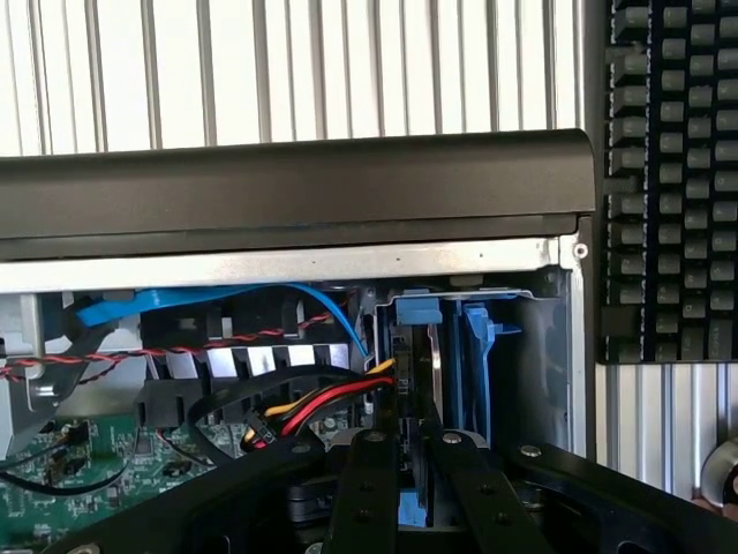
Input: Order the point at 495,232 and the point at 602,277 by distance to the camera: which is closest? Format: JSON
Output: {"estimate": "point at 495,232"}
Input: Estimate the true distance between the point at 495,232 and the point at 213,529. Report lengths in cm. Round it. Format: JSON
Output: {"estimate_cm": 12}
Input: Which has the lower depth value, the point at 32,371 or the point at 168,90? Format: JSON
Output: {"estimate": "point at 32,371"}
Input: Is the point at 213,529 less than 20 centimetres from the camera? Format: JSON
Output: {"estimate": true}
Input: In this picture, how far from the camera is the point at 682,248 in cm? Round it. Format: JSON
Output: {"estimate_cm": 29}
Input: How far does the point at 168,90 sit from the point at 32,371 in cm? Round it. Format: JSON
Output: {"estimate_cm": 24}
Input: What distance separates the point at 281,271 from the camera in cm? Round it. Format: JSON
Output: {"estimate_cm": 15}
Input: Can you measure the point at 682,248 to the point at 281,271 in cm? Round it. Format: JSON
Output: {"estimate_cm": 27}
